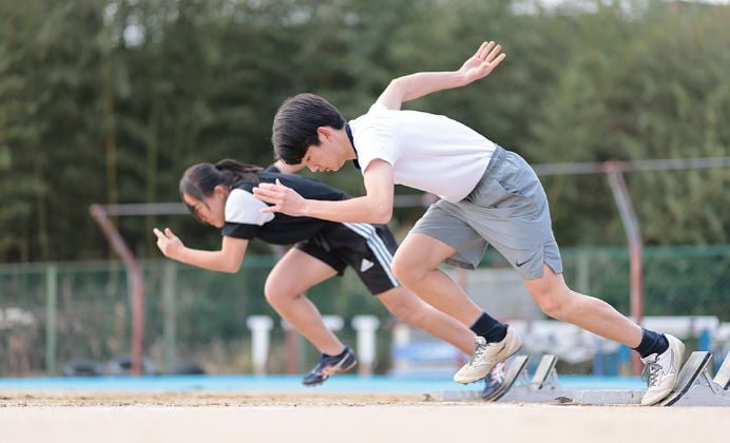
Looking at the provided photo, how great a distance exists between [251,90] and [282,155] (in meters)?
23.3

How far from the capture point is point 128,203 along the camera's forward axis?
30.5 meters

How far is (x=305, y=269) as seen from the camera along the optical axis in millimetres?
11328

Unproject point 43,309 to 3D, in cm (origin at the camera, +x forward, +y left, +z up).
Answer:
(2606, 347, -95)

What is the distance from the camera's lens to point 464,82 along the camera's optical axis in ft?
32.4

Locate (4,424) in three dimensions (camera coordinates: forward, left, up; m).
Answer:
(6.69, 1.00, -0.56)

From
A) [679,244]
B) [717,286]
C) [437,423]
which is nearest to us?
[437,423]

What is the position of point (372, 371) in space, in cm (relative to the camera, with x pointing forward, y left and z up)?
(2472, -8, -154)

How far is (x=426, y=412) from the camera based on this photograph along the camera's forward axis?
667 cm

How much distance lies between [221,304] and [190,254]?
52.5 ft

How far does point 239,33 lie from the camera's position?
31.3 metres

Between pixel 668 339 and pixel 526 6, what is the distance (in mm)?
24404

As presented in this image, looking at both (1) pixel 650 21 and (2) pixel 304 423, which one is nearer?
(2) pixel 304 423

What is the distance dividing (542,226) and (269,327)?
54.2ft

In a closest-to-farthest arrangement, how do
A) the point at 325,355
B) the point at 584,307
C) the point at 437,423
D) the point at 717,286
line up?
the point at 437,423 < the point at 584,307 < the point at 325,355 < the point at 717,286

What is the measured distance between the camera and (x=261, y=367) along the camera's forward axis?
24609mm

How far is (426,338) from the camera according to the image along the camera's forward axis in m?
24.2

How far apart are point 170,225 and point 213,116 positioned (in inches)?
57.8

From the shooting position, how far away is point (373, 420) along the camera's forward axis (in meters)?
6.45

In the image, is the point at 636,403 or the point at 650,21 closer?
the point at 636,403

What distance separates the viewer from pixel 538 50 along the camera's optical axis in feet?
108

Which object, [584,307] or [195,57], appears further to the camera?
[195,57]

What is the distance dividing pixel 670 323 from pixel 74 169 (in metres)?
10.3
